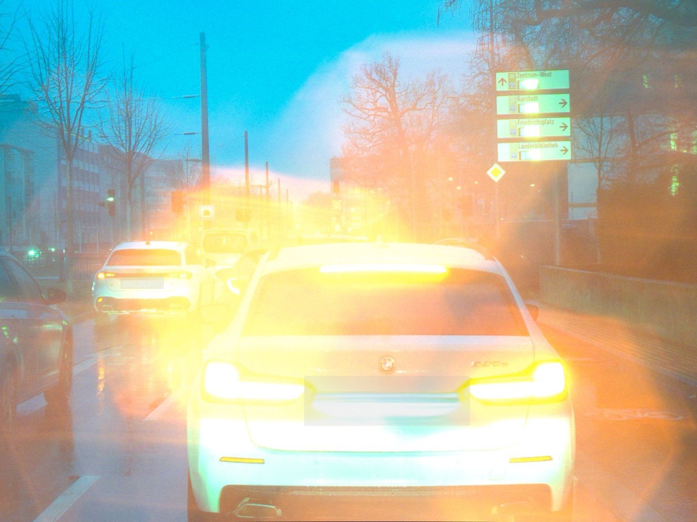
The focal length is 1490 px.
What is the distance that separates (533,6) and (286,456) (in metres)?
26.7

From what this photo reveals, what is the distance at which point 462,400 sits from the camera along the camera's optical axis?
639 cm

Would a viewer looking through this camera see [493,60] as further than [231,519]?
Yes

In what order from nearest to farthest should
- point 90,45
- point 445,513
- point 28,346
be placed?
point 445,513
point 28,346
point 90,45

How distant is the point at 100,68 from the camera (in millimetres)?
34150

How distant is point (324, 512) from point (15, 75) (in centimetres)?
1895

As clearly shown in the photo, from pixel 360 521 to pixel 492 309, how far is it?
3.45 ft

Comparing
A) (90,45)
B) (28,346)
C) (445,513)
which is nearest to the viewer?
(445,513)

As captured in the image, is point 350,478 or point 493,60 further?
point 493,60

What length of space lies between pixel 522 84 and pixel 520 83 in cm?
5

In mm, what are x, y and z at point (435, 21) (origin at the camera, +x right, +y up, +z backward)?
(2527, 6917, -43207)

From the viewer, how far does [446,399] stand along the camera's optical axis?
6.37m

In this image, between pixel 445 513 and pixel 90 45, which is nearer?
pixel 445 513

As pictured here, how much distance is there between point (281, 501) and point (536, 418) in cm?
114

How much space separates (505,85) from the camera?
4329cm

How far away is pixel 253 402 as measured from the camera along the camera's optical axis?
6.38 m

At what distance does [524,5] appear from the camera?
103 ft

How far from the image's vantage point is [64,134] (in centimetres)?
3414

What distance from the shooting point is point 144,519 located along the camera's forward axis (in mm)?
6266

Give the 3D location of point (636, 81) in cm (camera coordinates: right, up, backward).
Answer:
(683, 422, -3533)

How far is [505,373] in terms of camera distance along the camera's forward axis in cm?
636

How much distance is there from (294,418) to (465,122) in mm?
30076

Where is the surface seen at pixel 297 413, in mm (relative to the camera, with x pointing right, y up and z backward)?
(-215, -647, -6365)
